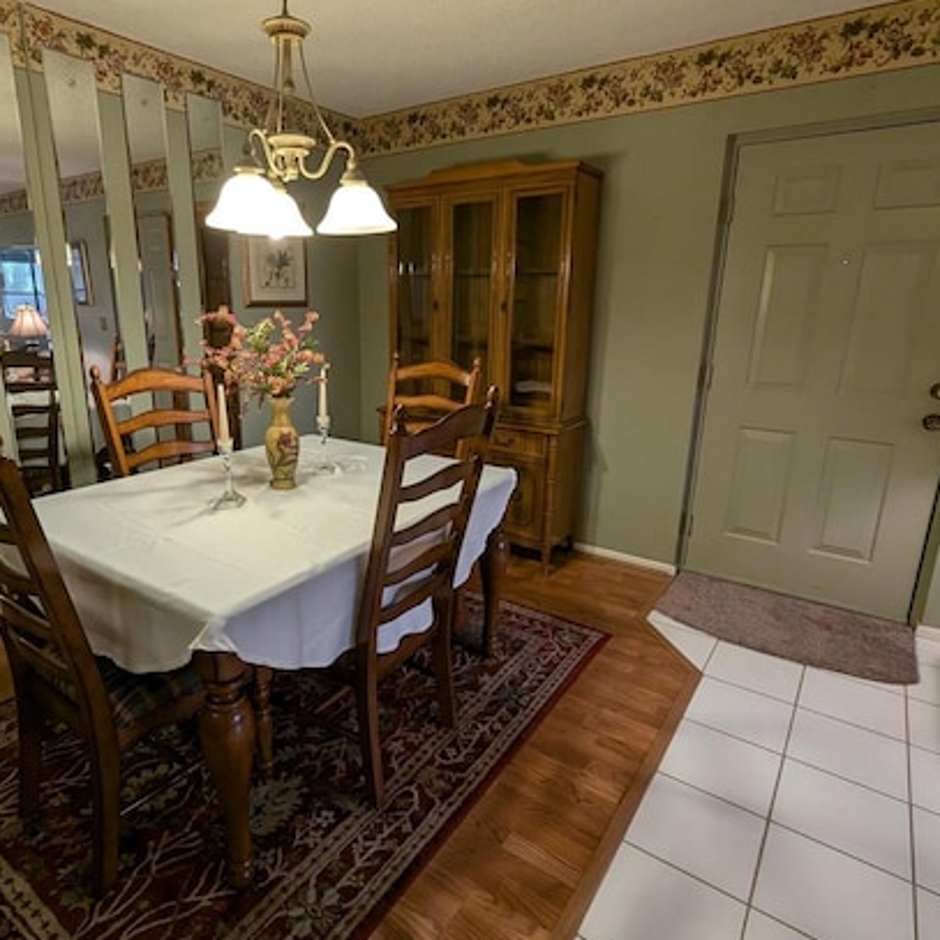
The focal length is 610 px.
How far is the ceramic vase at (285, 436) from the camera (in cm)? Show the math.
Opposite edges: (282, 394), (282, 490)
Physical size: about 28.8 cm
Apparent size = 490 - 394 = 96 px
Distance from the camera = focal length * physical size / apparent size = 610 * 28.8 / 96 = 183.0 cm
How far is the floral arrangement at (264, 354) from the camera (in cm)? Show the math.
Opposite edges: (205, 358), (327, 359)
Physical size: about 35.7 cm
Apparent size = sqrt((327 - 205)^2 + (359 - 358)^2) = 122 px
Distance from the camera = focal length * physical size / apparent size = 610 * 35.7 / 122 = 178.5 cm
